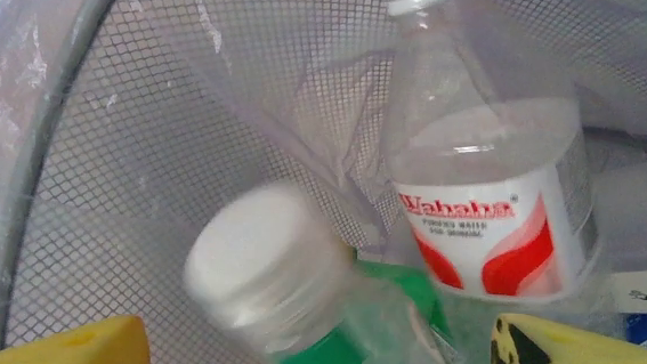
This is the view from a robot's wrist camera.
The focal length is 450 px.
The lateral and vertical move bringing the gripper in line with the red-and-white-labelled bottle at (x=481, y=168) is 51 millimetres to the right and 12 millimetres up.
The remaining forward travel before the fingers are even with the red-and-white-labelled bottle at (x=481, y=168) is 55 millimetres.
